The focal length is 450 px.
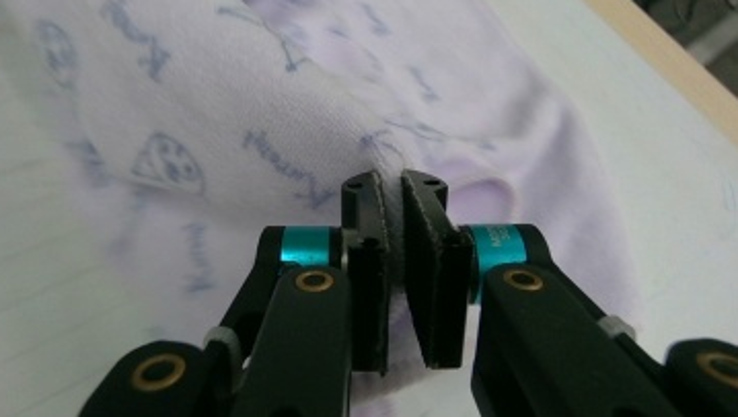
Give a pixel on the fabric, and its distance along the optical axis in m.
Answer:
[218,114], 0.133 m

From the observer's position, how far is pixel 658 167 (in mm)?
268

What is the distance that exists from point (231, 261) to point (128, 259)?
4.1 centimetres

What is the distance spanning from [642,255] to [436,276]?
203 mm

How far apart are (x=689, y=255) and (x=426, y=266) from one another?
224 millimetres

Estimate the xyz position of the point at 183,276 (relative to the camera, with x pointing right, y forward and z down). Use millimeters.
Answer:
(-77, 181, 28)

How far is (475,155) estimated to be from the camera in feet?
0.759

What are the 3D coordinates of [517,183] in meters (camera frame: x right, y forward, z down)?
(0.077, 0.238, -0.013)

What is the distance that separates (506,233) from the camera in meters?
0.087

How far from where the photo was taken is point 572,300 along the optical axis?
0.223 feet

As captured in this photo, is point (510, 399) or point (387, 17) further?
point (387, 17)

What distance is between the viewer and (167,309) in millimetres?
175

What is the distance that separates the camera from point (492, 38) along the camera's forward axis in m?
0.284

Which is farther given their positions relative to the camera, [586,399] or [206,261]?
[206,261]

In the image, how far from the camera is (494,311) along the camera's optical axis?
2.73 inches

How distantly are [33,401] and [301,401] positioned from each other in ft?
0.519

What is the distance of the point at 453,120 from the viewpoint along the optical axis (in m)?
0.248

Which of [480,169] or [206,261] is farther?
[480,169]
